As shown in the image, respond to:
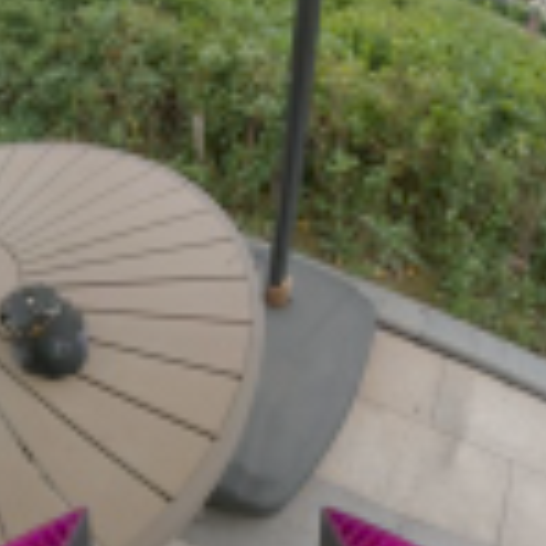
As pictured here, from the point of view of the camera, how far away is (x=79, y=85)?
2080 mm

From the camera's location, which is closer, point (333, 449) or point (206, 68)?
point (333, 449)

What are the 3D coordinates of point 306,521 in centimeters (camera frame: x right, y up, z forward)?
(10.3, -64.9, 116.1)

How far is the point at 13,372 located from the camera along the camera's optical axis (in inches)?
17.03

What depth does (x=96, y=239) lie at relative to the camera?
1.986 feet

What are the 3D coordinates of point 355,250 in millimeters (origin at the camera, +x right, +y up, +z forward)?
(318, 89, 1838)

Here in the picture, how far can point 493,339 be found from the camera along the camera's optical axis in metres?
1.72

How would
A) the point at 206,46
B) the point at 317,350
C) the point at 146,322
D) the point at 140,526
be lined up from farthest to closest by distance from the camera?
1. the point at 206,46
2. the point at 317,350
3. the point at 146,322
4. the point at 140,526

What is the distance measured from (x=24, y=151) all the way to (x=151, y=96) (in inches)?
51.77

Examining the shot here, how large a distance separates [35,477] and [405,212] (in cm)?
162.1

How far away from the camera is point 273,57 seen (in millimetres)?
1689

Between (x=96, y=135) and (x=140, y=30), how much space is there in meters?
0.54

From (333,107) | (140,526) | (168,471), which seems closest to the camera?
(140,526)

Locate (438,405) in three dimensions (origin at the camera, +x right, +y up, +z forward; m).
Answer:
(0.564, -0.423, 1.511)

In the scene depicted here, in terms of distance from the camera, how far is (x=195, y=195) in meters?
0.71

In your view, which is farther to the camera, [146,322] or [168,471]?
[146,322]

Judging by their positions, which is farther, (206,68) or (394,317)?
(206,68)

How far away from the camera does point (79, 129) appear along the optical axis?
214.4cm

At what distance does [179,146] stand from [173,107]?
0.574 feet

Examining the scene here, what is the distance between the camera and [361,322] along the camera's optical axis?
1.60 m

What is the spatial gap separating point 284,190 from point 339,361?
57.6 centimetres

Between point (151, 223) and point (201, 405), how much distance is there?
29.9 centimetres

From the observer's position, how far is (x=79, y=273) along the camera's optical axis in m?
0.55
